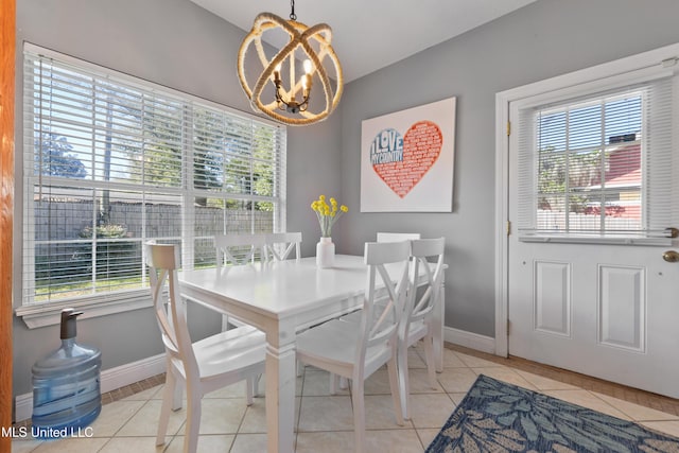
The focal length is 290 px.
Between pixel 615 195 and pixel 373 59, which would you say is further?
pixel 373 59

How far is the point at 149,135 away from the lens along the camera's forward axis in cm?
198

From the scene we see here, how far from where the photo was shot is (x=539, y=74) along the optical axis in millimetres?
2141

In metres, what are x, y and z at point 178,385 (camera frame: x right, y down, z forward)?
(-0.88, 0.87, 1.57)

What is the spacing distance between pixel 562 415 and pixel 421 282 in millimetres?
1007

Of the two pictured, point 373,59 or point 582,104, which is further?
point 373,59

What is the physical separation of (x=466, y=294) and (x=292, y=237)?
1.60 metres

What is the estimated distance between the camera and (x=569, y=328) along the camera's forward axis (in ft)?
6.72

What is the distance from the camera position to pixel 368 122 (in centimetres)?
312

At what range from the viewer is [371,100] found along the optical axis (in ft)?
10.3

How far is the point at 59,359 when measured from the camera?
1.51 meters

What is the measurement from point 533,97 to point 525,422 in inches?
85.4

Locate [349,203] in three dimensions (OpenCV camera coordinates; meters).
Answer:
(0.12, -0.27, 3.36)

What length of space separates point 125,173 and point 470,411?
101 inches

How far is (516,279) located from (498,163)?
932 millimetres

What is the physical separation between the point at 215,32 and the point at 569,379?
369 centimetres

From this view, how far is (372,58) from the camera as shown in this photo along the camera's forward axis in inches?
114

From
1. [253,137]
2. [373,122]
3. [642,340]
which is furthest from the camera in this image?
[373,122]

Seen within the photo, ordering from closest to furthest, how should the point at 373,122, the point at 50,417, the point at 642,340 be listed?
the point at 50,417 → the point at 642,340 → the point at 373,122

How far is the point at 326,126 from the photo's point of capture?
3250 mm

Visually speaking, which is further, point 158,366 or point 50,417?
point 158,366

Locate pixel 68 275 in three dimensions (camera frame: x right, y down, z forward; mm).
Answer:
(-1586, 285, 1675)

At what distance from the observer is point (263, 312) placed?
107cm
